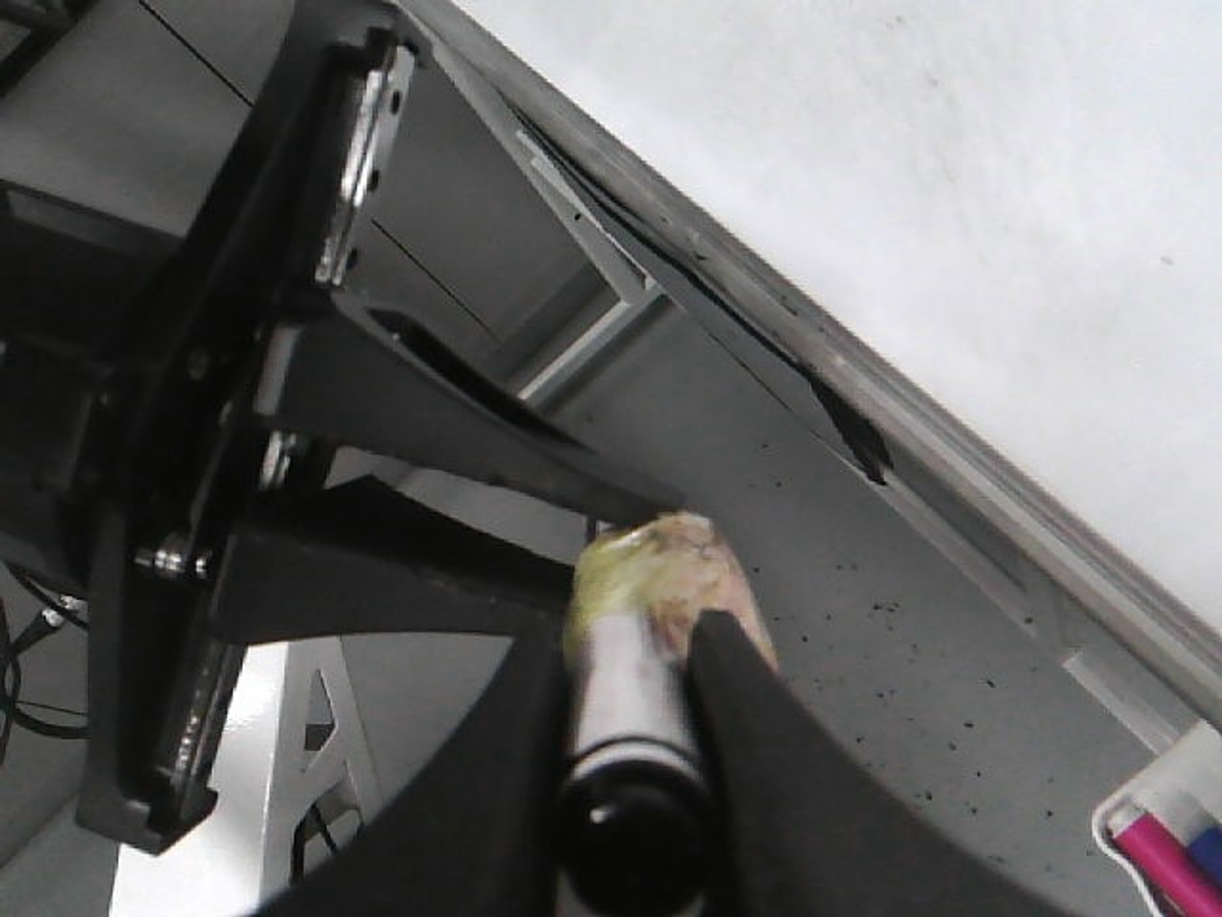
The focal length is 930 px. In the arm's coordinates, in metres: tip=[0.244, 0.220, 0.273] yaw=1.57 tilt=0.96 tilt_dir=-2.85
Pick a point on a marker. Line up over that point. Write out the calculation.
Marker: pixel (1142, 839)
Going straight down, the gripper lands at: (624, 692)
Error right in the image ≈ 0.074 m
Error up in the image ≈ 0.013 m, after correcting for the viewing angle (in raw pixels, the point is below the landing spot)
Image right, in the arm's axes = (cos(yaw), sin(yaw)) = (cos(1.57), sin(1.57)) = (0.001, 1.000)
Image up, in the arm's axes = (-sin(yaw), cos(yaw)) = (-1.000, 0.001)
Move = error right × image right + error up × image up = 0.074 × (0.001, 1.000) + 0.013 × (-1.000, 0.001) = (-0.013, 0.074) m
New position = tip + move = (0.244, 0.220) + (-0.013, 0.074) = (0.231, 0.294) m
Length of the move = √((-0.013)² + 0.074²) = 0.075 m
Lined up already (within 0.02 m)? 0.075 ≥ 0.02, so no
